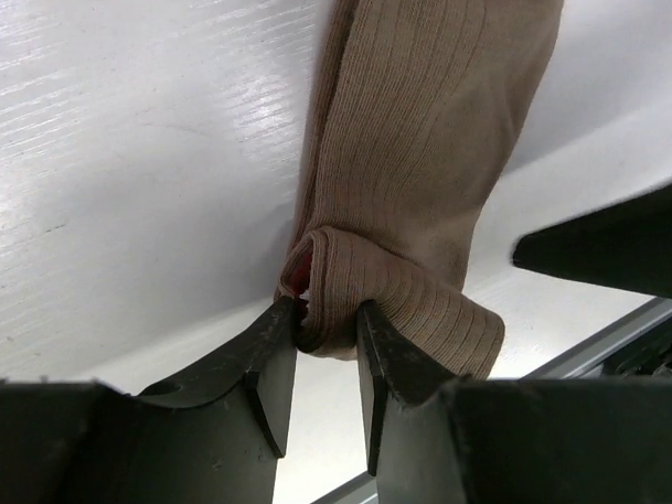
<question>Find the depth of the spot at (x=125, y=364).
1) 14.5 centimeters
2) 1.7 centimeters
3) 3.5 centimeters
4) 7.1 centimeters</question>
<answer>1) 14.5 centimeters</answer>
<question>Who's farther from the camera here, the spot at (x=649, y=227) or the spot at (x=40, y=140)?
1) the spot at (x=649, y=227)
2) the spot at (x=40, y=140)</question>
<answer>1) the spot at (x=649, y=227)</answer>
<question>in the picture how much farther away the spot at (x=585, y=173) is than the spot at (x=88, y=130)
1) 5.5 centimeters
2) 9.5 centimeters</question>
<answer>2) 9.5 centimeters</answer>
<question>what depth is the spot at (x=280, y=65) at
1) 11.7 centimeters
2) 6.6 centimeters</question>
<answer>1) 11.7 centimeters</answer>
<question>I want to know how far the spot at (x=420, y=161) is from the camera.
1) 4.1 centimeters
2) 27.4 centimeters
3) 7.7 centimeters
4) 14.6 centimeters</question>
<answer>4) 14.6 centimeters</answer>
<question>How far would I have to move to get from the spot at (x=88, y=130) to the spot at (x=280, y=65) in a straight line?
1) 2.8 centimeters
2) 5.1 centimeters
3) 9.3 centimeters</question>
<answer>2) 5.1 centimeters</answer>
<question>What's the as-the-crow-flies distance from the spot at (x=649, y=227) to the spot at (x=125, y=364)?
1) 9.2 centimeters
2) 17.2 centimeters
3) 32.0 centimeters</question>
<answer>2) 17.2 centimeters</answer>
